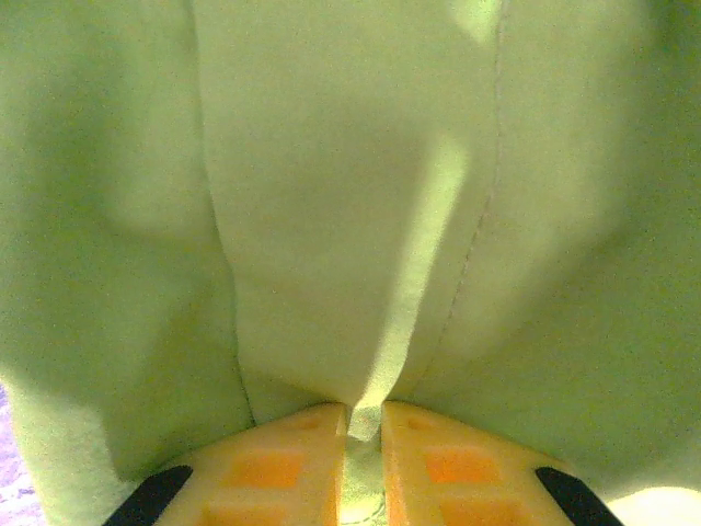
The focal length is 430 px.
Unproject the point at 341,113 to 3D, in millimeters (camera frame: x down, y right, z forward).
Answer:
(-24, -2, 70)

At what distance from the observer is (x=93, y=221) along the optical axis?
6.2cm

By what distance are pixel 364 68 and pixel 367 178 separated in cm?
1.7

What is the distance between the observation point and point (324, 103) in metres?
0.069

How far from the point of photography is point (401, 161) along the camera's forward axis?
74 mm

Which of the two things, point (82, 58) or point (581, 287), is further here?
point (581, 287)

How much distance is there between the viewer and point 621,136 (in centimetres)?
7.4

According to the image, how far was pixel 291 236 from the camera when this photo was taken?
0.077 meters

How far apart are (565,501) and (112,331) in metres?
0.068

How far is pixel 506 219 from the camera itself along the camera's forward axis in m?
0.079

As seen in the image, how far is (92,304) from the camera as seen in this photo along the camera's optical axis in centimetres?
6.3

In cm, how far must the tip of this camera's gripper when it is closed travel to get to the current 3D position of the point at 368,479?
1.3

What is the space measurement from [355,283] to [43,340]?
0.159ft

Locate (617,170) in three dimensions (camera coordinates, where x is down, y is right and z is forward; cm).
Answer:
(-1.7, 4.6, 7.5)

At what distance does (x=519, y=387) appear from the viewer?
0.087 m

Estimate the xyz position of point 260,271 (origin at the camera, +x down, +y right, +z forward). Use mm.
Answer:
(1, -18, 79)

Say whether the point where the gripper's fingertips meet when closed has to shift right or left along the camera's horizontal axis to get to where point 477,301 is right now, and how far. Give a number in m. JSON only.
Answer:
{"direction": "right", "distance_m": 0.022}

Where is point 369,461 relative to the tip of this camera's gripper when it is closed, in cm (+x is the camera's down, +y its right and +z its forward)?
(0.9, 0.2, 0.2)

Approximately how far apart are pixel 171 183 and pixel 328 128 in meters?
0.027

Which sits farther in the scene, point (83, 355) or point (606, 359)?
point (606, 359)

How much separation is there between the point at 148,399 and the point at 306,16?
6.5cm

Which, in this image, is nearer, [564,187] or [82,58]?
[82,58]

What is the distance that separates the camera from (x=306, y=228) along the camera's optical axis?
0.076 metres
